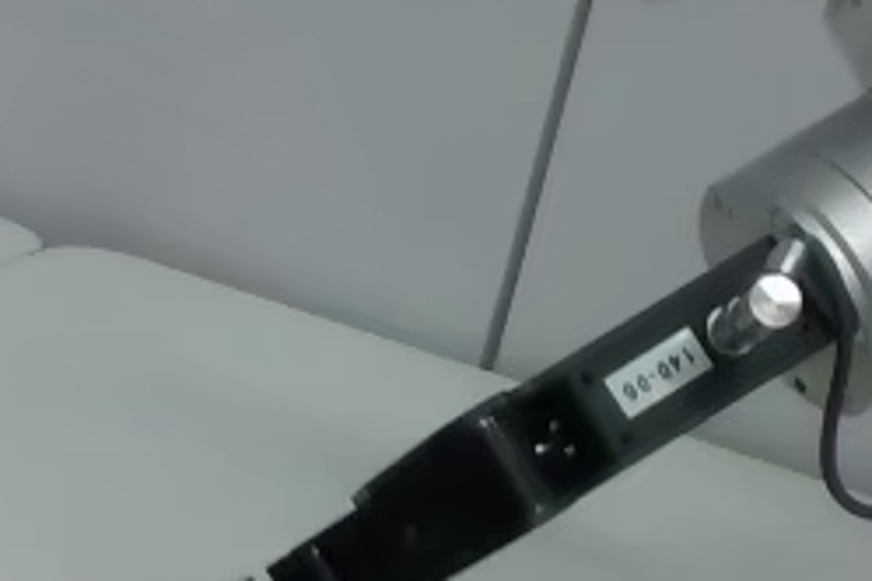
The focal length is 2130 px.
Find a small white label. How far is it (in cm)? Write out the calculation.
Location: (681, 362)
Edge pixels: (618, 398), (702, 347)
Apparent span = √((702 − 618)² + (398 − 347)²) = 98 px
True span ≈ 2.1 cm
Distance from the camera = focal length × true span / apparent span = 2130 × 2.1 / 98 = 45.6 cm
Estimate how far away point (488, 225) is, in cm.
84.3
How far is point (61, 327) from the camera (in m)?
0.772
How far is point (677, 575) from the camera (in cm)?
66.8
